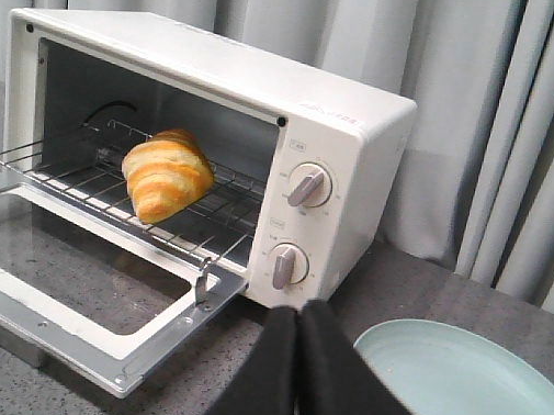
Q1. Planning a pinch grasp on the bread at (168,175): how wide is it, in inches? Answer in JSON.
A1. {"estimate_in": 3.1}

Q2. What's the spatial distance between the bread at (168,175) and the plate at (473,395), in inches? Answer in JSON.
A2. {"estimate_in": 13.3}

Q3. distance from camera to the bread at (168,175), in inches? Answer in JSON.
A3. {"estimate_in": 19.3}

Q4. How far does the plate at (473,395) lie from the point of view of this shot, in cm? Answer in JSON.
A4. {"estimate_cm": 48.2}

